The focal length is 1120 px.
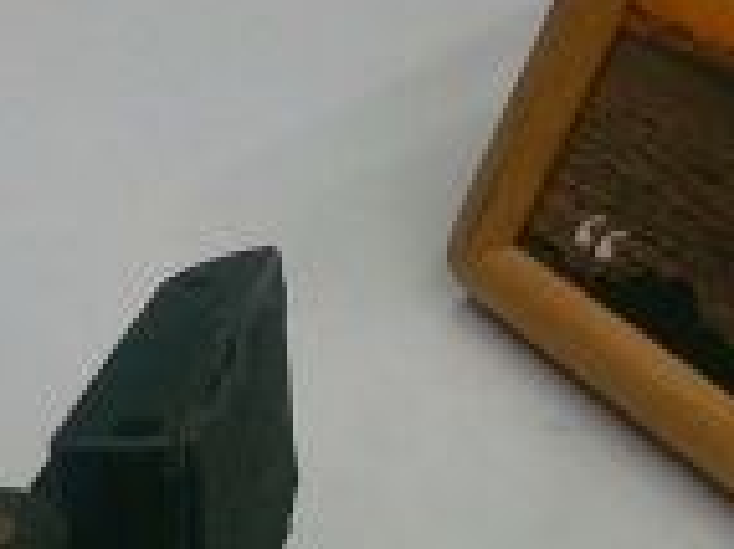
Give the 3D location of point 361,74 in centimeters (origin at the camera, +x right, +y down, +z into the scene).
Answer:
(-0.1, -5.5, 31.8)

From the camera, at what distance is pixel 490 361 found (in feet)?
0.770

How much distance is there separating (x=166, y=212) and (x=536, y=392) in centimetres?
9.8

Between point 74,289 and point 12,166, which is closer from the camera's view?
point 74,289

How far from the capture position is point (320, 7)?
34.6 centimetres

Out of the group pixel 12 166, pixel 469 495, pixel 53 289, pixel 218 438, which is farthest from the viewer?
pixel 12 166

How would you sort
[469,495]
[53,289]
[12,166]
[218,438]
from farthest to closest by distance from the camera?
[12,166] → [53,289] → [469,495] → [218,438]

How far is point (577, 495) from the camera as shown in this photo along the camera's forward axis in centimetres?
20.8

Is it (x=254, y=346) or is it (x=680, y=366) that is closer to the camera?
(x=254, y=346)

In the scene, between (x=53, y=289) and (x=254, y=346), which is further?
(x=53, y=289)

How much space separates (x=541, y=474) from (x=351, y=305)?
6.0 cm

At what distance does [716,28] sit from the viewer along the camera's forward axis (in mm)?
206

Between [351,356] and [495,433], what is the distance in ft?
0.116

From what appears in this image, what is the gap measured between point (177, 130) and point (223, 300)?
202 mm

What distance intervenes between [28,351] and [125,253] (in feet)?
0.114

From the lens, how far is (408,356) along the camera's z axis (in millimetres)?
235

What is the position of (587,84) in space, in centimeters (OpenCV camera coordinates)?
(4.4, -3.7, 22.2)

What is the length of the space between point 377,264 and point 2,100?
112 mm

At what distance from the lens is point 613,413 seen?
8.86 inches

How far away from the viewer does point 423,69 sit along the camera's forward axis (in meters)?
0.323

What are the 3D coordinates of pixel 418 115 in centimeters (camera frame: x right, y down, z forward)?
(1.5, -4.2, 30.4)

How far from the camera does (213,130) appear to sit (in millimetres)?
294

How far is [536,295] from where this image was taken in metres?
0.225
